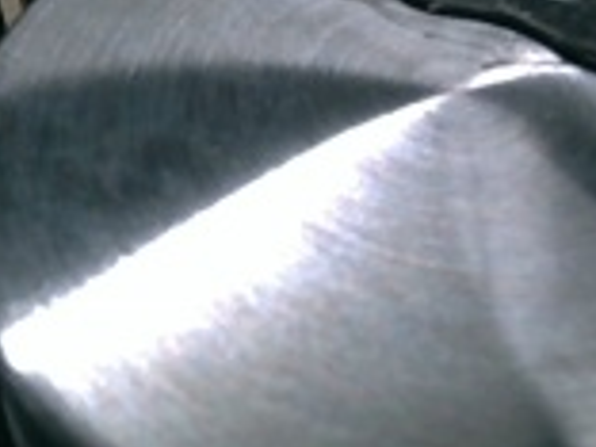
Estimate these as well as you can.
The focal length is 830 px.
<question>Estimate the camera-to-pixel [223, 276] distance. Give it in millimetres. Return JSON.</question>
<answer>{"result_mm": 63}</answer>
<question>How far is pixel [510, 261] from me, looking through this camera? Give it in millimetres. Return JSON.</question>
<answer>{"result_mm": 64}</answer>
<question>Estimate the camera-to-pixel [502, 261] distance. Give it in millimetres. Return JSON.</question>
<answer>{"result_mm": 64}</answer>
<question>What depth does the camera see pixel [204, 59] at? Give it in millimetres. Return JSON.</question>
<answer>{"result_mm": 75}</answer>
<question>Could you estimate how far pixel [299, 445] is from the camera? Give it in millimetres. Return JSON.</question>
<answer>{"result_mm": 56}</answer>
